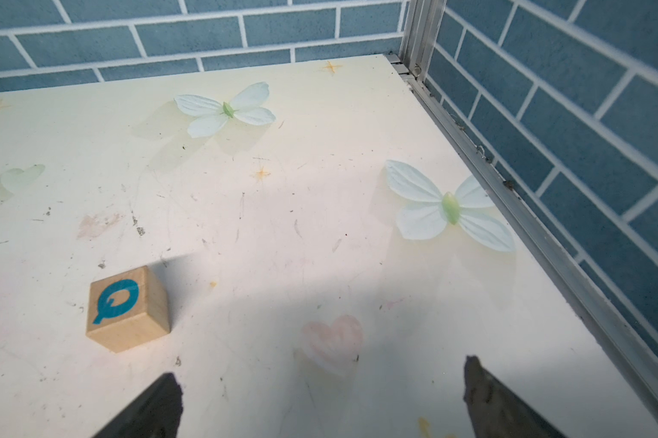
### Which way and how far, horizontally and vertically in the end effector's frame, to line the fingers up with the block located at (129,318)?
left: 9.7 cm; down: 2.3 cm

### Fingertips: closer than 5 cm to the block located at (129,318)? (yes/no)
no

